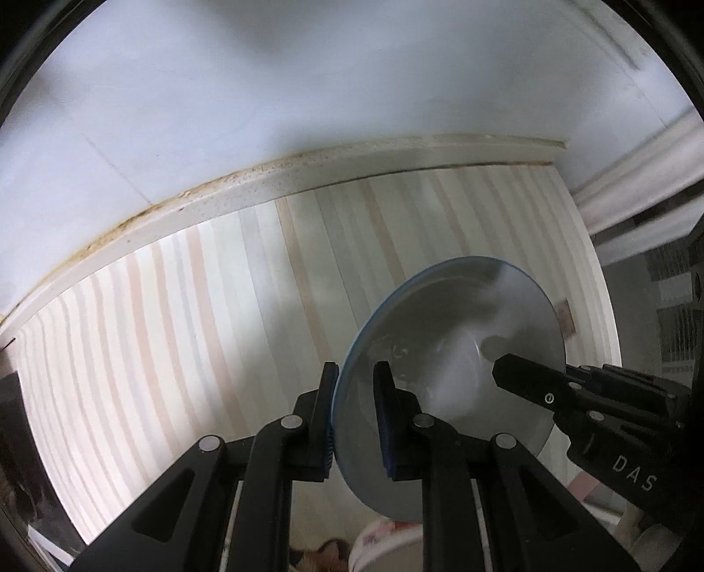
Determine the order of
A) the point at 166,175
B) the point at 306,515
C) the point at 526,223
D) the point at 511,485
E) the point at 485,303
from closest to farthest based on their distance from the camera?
the point at 511,485 → the point at 485,303 → the point at 166,175 → the point at 306,515 → the point at 526,223

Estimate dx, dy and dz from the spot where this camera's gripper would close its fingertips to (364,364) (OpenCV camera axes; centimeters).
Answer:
(0.6, -0.1, 0.5)

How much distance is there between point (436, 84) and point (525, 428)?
0.881ft

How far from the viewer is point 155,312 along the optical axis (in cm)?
21.0

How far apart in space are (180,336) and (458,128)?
35.0 cm

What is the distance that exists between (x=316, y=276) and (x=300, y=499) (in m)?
0.211

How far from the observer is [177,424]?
19.5 centimetres

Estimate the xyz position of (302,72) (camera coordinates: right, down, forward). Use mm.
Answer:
(-34, -149, 131)

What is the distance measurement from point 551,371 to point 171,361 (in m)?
0.294

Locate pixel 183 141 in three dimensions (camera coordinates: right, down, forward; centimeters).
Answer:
(-12.7, -11.7, 14.6)

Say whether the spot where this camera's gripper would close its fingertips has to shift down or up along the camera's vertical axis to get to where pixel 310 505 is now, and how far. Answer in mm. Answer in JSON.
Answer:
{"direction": "down", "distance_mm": 161}

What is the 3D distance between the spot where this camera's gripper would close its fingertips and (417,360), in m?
0.040

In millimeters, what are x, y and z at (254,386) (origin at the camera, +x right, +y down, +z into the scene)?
(-86, 76, 213)

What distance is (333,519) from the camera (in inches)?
7.78

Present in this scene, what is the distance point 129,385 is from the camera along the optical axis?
19.3 cm

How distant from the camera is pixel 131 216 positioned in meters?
0.188

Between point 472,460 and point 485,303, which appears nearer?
point 472,460

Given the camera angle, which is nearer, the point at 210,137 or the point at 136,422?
the point at 210,137

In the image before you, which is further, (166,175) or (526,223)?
(526,223)

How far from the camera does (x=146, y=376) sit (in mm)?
198

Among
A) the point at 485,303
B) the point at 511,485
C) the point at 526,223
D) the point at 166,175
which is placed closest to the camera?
the point at 511,485

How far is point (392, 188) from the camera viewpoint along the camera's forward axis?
0.263 m

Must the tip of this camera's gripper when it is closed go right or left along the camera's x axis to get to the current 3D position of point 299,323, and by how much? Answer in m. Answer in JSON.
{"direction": "left", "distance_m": 0.046}

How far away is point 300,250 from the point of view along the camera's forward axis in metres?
0.239

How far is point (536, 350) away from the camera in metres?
0.136

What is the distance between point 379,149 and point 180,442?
0.342 meters

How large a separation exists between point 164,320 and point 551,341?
0.309 meters
